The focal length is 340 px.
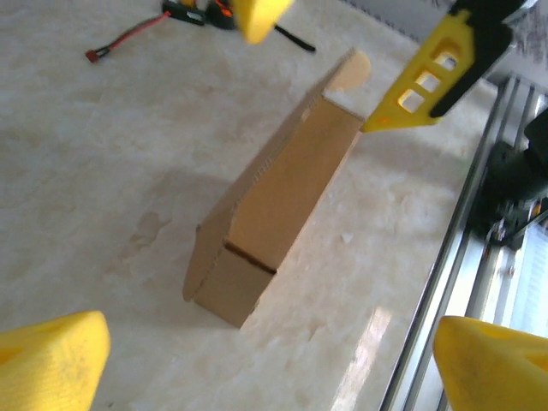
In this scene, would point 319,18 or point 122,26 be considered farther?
point 319,18

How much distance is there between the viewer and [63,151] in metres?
0.364

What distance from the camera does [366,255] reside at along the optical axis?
0.377 meters

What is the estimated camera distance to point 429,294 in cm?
36.9

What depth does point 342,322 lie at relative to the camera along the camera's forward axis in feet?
1.091

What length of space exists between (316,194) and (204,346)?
7.00 inches

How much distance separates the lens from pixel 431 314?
1.172 ft

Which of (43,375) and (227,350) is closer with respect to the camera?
(43,375)

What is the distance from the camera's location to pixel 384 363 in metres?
0.321

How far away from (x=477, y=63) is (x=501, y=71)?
0.681 meters

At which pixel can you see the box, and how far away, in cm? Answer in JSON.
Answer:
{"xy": [274, 205], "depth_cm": 20.2}

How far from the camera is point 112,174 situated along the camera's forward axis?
1.187ft

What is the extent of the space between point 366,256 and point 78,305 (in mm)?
290

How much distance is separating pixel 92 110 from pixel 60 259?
18.8 centimetres

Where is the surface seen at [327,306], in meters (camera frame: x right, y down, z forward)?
(0.060, 0.098, 0.338)

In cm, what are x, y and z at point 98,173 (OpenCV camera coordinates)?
(-18.2, -3.7, 35.9)

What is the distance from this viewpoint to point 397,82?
0.144 metres

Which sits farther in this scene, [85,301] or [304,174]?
[85,301]
